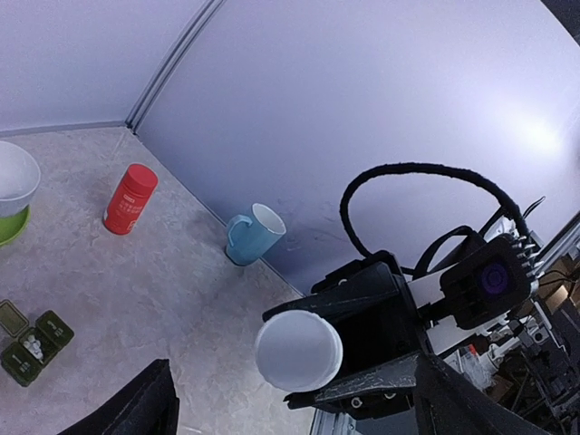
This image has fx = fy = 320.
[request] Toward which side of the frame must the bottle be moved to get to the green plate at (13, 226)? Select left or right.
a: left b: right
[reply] a
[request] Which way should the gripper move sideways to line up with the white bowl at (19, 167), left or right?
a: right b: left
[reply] b
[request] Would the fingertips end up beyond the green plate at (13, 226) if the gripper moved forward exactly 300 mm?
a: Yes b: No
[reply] a
